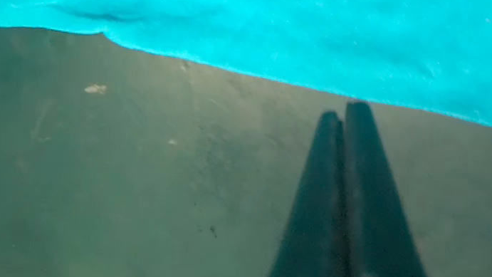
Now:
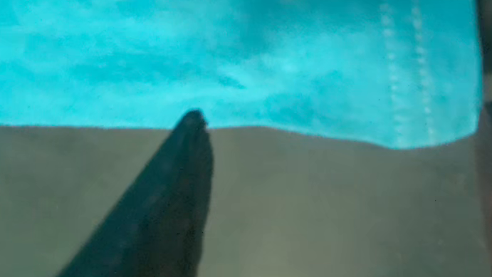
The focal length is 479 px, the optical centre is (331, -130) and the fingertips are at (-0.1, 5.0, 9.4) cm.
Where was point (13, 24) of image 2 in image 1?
[295, 0]
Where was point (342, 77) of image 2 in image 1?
out of view
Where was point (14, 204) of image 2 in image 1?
[192, 153]
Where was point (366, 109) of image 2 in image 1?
out of view
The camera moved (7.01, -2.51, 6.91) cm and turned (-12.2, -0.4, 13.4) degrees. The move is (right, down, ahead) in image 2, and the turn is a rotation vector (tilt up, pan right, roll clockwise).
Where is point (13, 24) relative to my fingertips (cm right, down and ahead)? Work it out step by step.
Same point in image 1: (295, 0)
Lens distortion: small
Without the rotation = (295, 0) rotated by (12.2, 0.4, -13.4) degrees = (318, -100)
Disparity in x = 318 - 13 = 305 px
Pixels from centre = 318 - 331 = -13 px
Depth = (focal length * move right - pixels from centre * move ahead) / disparity = (479 * 7.01 - (-13) * 6.91) / 305 = (3357.79 - (-89.83)) / 305 = 3447.62 / 305 = 11.3 cm
Right of the camera: about -7.5 cm
Down from the camera: about 3.4 cm
From the fingertips = (right, down, depth) - fingertips = (-7.5, 3.4, 11.3) - (-0.1, 5.0, 9.4) = (-7.4, -1.6, 1.9) cm
Between the fingers? no
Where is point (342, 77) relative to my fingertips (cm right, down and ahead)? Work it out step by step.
Same point in image 1: out of view, so can't triangulate
Depth: about 10.6 cm
Right of the camera: about 0.3 cm
Down from the camera: about 4.3 cm
From the fingertips = (right, down, depth) - fingertips = (0.3, 4.3, 10.6) - (-0.1, 5.0, 9.4) = (0.4, -0.7, 1.2) cm
Between the fingers? maybe
